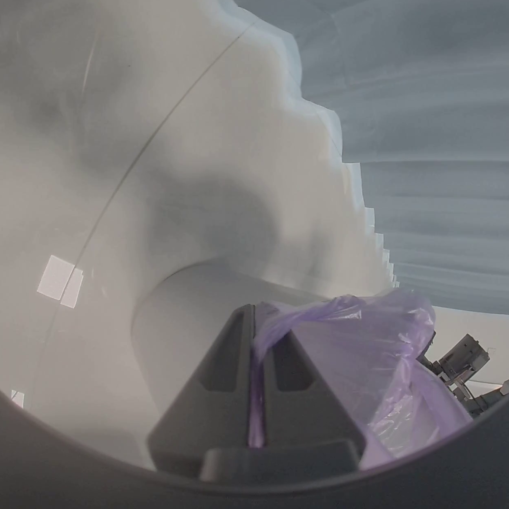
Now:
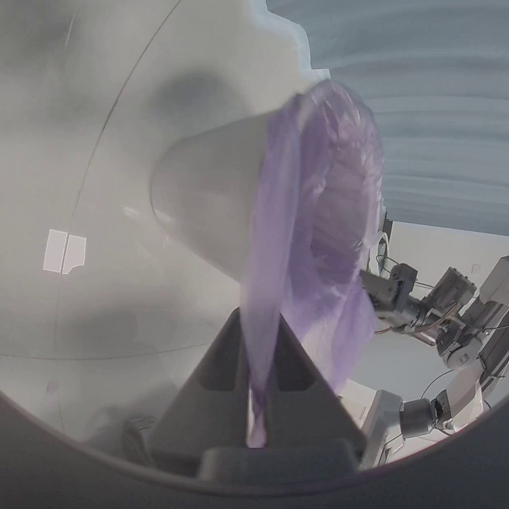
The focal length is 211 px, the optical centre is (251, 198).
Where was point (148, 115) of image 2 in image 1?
[135, 246]
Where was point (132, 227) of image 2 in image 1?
[111, 368]
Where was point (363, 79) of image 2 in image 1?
[397, 176]
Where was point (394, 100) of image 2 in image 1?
[429, 201]
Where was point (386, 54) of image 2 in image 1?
[431, 157]
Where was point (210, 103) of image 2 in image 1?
[219, 222]
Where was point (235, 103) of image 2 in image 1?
[250, 218]
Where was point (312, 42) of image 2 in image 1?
[346, 135]
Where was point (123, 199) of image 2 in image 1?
[101, 341]
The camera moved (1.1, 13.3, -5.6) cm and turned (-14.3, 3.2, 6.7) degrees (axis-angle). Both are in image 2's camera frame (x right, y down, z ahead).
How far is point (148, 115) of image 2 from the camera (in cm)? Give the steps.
In image 1: (135, 246)
Lens distortion: too large to triangulate
Depth ≈ 27.0 cm
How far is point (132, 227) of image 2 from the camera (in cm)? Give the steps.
In image 1: (111, 368)
Lens distortion: too large to triangulate
Depth ≈ 27.6 cm
